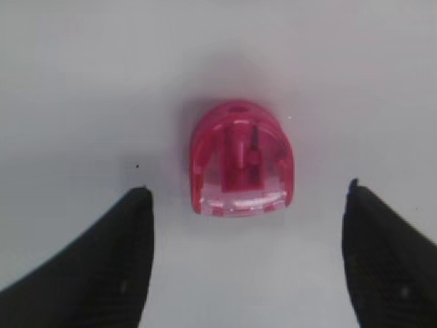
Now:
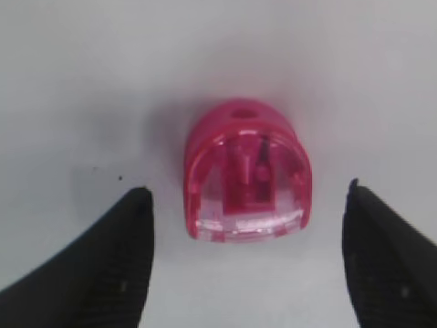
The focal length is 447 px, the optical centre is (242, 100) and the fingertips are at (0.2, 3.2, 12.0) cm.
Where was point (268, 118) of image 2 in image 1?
[258, 111]
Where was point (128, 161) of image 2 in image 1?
[145, 152]
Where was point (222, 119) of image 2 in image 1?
[221, 113]
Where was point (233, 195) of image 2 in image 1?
[229, 176]
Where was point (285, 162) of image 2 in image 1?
[271, 148]
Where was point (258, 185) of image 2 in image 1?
[250, 168]
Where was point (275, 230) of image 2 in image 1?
[264, 207]
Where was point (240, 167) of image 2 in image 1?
[236, 152]
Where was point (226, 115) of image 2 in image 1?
[224, 110]
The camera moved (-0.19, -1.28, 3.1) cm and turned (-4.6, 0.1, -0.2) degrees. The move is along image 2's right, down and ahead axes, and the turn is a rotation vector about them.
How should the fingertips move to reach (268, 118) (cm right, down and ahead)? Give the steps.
In image 1: (258, 111)
Lens distortion: small
Without the rotation = (258, 111) rotated by (4.6, -0.1, 0.2) degrees = (257, 75)
Disparity in y = 75 - 118 = -43 px
Pixels from centre = 75 - 100 = -25 px
Depth = (focal length * move down - pixels from centre * move ahead) / disparity = (447 * (-1.28) - (-25) * 3.1) / (-43) = (-572.16 - (-77.5)) / (-43) = -494.66 / (-43) = 11.5 cm
Right of the camera = (x - centre x) * depth / focal length = (268 - 242) * 11.5 / 447 = 0.7 cm
Down from the camera = (y - centre y) * depth / focal length = (118 - 100) * 11.5 / 447 = 0.5 cm
From the fingertips = (right, down, depth) - fingertips = (0.7, 0.5, 11.5) - (0.2, 3.2, 12.0) = (0.5, -2.7, -0.5) cm
Is that point where the fingertips would close? no
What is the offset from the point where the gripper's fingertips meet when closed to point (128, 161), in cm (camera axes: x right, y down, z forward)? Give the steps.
In image 1: (145, 152)
Lens distortion: small
Without the rotation = (145, 152) rotated by (4.6, -0.1, 0.2) degrees = (145, 116)
Disparity in y = 116 - 161 = -45 px
Pixels from centre = 116 - 100 = 16 px
Depth = (focal length * move down - pixels from centre * move ahead) / disparity = (447 * (-1.28) - 16 * 3.1) / (-45) = (-572.16 - 49.6) / (-45) = -621.76 / (-45) = 13.8 cm
Right of the camera = (x - centre x) * depth / focal length = (128 - 242) * 13.8 / 447 = -3.5 cm
Down from the camera = (y - centre y) * depth / focal length = (161 - 100) * 13.8 / 447 = 1.9 cm
From the fingertips = (right, down, depth) - fingertips = (-3.5, 1.9, 13.8) - (0.2, 3.2, 12.0) = (-3.7, -1.3, 1.8) cm
Is that point where the fingertips would close? no
